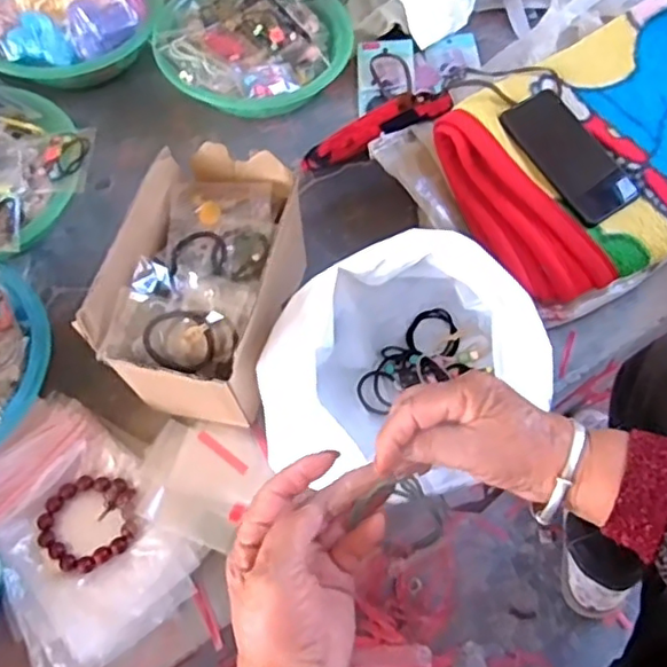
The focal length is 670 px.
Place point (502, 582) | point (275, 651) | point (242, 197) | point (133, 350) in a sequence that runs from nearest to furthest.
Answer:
1. point (275, 651)
2. point (133, 350)
3. point (242, 197)
4. point (502, 582)

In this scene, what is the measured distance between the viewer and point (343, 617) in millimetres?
398

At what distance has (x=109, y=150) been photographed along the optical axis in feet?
2.82

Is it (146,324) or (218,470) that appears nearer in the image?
(146,324)

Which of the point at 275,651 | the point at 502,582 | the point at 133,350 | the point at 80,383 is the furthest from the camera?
the point at 502,582

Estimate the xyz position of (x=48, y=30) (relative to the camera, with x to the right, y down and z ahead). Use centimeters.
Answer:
(-33.4, -36.1, 82.2)

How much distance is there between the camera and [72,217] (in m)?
0.81

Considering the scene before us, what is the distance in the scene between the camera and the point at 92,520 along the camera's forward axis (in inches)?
26.02

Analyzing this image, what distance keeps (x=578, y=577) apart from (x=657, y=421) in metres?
0.36

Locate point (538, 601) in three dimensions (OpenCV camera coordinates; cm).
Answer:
(24.1, 31.3, 78.6)

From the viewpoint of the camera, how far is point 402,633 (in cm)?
78.3

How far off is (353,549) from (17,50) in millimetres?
731

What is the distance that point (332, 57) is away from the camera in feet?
2.81

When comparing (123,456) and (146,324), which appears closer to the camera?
(146,324)

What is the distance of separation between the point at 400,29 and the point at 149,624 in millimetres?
755

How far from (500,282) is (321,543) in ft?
0.97

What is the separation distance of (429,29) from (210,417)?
564 millimetres

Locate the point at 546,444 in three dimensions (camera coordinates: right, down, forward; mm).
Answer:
(119, 61, 367)

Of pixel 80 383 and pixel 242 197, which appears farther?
pixel 80 383

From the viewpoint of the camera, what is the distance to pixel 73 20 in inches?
31.86

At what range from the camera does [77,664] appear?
0.60 meters

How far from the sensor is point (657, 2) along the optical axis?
0.78m

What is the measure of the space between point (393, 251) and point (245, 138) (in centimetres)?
35.3
